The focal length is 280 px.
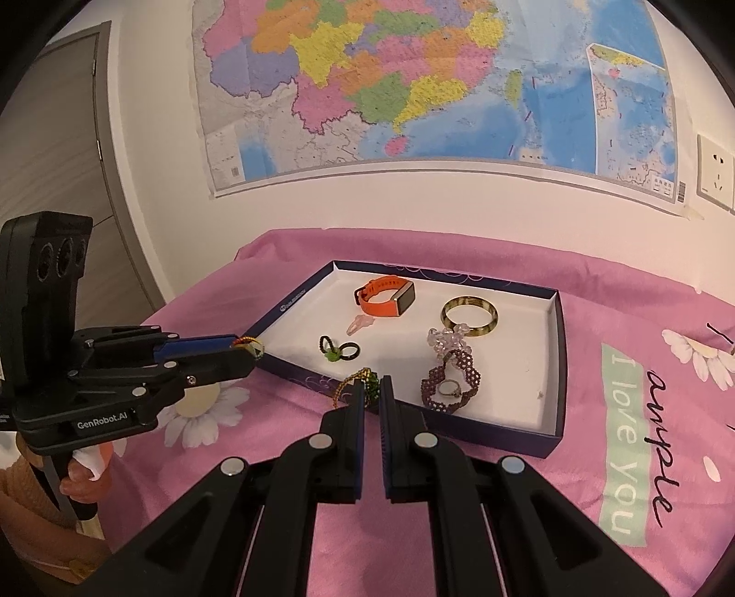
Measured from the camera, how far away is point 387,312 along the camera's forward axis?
30.8 centimetres

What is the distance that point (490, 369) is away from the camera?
232 mm

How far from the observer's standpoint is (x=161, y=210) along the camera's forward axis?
2.631 feet

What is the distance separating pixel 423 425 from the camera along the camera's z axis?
9.1 centimetres

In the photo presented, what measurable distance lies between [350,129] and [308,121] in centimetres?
8.4

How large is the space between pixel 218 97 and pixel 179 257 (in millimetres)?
692

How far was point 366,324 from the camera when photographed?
30.5cm

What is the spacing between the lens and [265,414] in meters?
0.227

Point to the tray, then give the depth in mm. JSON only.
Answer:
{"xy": [558, 349], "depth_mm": 211}

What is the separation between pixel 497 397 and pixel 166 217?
1136mm

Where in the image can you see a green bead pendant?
[370,388]

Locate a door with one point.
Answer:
(51, 152)

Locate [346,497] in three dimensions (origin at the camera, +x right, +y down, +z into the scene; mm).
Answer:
(-6, 50, 67)

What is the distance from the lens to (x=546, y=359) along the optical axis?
0.226 metres

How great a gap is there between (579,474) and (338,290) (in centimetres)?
34.0

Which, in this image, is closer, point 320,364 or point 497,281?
point 320,364

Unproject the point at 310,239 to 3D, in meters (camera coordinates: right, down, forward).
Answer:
(-0.109, -0.143, 0.497)

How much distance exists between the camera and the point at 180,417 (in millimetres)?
226

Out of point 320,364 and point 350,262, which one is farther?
point 350,262
